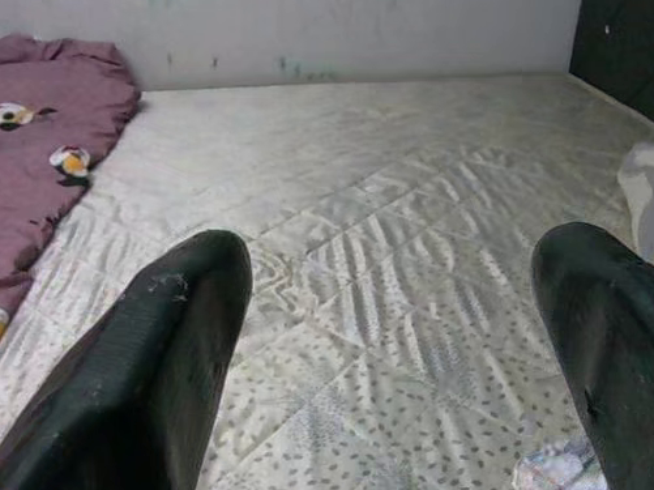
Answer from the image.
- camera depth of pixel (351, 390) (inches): 22.5
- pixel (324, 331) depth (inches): 25.5
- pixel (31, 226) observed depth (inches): 33.0
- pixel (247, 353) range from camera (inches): 24.5
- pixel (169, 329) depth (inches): 2.7
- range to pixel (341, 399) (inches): 22.1
